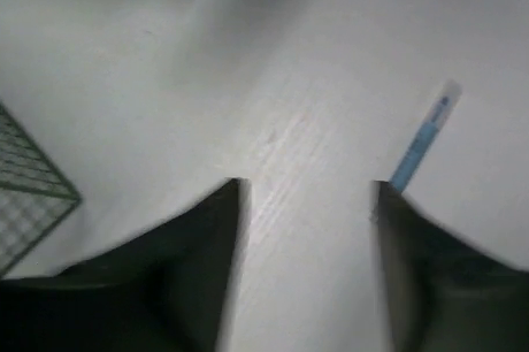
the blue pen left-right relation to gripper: Right.
